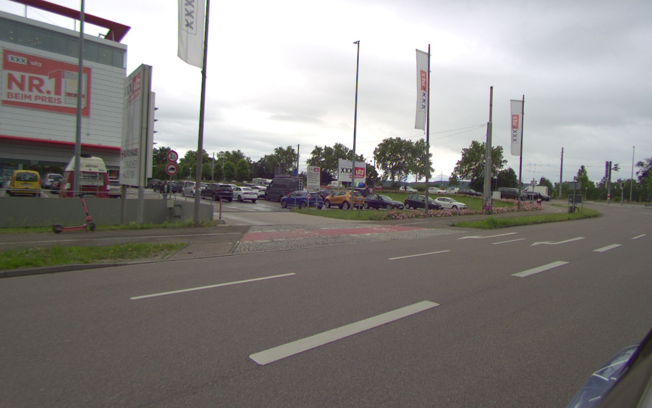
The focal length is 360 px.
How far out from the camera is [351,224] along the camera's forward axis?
18025 millimetres

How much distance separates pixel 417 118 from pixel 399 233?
1084 cm

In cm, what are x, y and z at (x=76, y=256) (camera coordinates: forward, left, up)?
(755, 528, -107)

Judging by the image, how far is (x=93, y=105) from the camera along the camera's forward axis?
200 ft

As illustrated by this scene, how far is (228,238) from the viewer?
37.8 feet

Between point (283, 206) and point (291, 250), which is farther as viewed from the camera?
point (283, 206)

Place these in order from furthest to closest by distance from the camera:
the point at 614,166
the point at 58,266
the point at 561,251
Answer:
the point at 614,166 > the point at 561,251 > the point at 58,266

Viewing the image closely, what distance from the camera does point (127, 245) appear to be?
8797 mm

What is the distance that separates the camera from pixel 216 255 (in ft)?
29.6

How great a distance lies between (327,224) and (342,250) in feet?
23.8

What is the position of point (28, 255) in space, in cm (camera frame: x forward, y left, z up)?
(720, 606, -100)

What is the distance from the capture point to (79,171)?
1774 centimetres

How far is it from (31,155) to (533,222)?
68.3 m

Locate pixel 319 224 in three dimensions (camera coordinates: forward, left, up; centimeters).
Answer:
(1703, 30, -94)

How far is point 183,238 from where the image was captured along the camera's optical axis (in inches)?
433

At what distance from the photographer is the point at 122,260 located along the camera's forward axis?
784 cm

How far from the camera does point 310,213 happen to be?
23.6 m

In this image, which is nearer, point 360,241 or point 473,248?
point 473,248

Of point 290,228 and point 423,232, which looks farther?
point 423,232

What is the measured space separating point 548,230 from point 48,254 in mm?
19624

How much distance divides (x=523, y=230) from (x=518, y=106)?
68.8 feet

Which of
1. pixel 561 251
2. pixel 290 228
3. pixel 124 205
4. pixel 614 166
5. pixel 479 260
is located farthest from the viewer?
pixel 614 166

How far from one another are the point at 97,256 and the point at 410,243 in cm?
916
